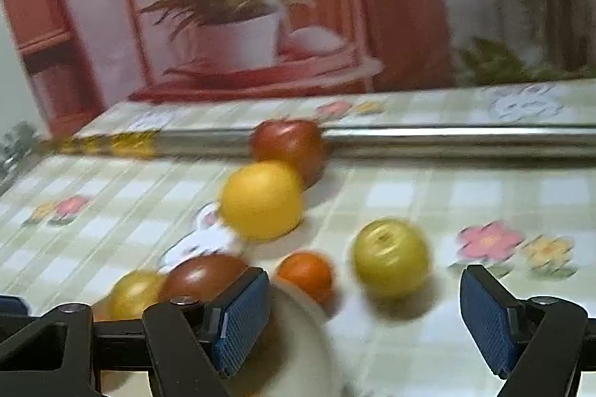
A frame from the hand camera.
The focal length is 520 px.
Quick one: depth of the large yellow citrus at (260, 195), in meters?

0.348 m.

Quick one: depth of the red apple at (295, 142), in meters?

0.393 m.

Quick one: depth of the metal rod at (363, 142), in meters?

0.435 m.

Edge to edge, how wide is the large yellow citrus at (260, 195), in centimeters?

5.9 cm.

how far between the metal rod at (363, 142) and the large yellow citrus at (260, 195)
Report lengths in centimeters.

11.8 cm.

